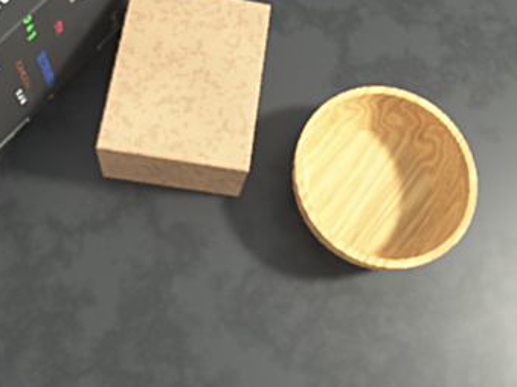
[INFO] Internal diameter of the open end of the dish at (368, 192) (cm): 8.4 centimeters
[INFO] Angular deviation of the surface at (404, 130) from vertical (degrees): 29°
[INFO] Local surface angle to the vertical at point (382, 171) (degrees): 90°
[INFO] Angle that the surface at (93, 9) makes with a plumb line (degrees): 0°
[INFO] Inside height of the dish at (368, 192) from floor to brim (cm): 2.9 centimeters
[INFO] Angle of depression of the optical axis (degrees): 72°
